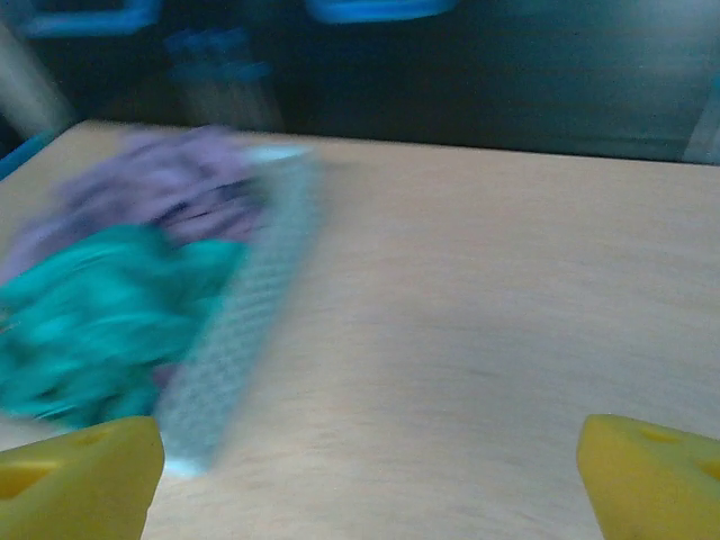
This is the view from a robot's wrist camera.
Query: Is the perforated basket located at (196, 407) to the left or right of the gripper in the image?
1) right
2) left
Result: 2) left
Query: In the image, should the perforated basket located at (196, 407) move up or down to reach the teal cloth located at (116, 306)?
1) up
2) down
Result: 1) up
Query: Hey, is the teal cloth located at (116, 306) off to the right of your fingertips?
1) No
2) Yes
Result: 1) No
